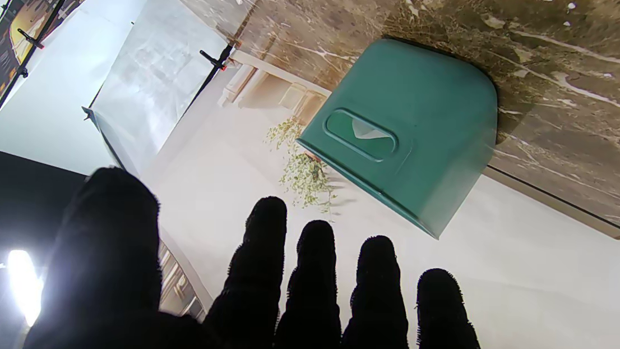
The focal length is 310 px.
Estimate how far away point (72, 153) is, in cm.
310.9
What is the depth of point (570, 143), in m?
0.29
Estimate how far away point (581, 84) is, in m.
0.22
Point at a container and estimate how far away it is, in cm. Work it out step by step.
Pixel: (403, 132)
Edges: (365, 191), (456, 59)
Span in the image = √((456 - 365)² + (191 - 59)²) = 160 px
Actual span ≈ 14.6 cm
Distance from the camera = focal length × actual span / span in the image = 310 × 14.6 / 160 = 28.3 cm
